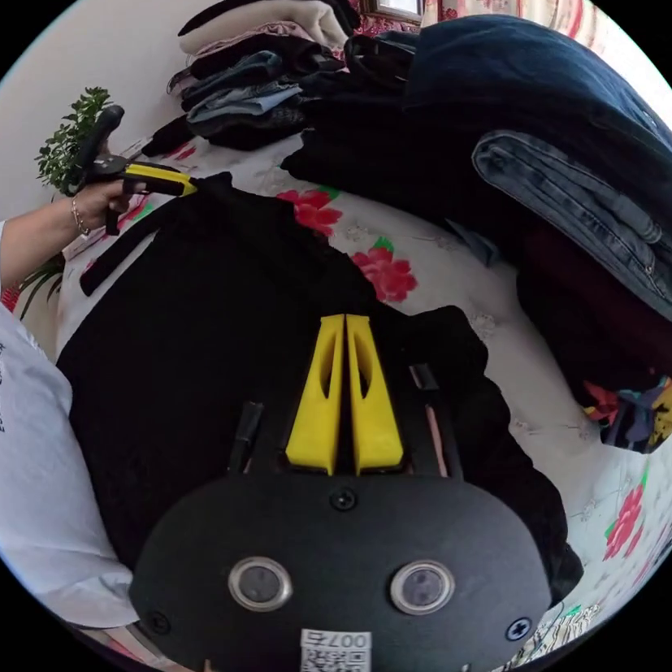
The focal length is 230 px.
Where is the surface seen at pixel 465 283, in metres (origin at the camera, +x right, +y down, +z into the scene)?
(0.167, -0.065, 0.261)

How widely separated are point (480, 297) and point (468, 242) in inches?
3.19

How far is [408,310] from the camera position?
9.96 inches

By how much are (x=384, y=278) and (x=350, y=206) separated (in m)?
0.15

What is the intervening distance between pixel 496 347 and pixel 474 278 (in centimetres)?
9.6

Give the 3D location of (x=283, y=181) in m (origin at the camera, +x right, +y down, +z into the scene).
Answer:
(-0.105, -0.302, 0.377)

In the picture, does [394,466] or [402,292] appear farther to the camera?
[402,292]

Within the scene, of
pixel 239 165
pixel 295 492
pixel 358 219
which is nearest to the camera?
pixel 295 492

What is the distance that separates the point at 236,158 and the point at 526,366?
73.8cm

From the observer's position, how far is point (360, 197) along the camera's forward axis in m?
0.34

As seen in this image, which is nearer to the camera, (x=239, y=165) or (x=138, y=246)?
(x=138, y=246)

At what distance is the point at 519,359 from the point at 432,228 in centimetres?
21.8

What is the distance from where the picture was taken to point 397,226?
1.001ft

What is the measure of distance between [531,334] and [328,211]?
0.34 m

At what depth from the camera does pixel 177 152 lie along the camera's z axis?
56.7 centimetres

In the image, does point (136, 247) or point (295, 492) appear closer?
point (295, 492)

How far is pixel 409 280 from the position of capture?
269 millimetres

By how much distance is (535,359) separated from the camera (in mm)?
216

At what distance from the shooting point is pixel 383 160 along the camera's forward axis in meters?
0.25

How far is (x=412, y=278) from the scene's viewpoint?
0.887 feet

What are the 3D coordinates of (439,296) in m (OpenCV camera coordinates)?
(0.125, -0.046, 0.257)

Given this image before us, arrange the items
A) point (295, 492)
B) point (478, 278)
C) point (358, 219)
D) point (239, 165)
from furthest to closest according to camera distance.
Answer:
1. point (239, 165)
2. point (358, 219)
3. point (478, 278)
4. point (295, 492)

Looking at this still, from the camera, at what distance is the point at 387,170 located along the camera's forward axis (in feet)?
0.84
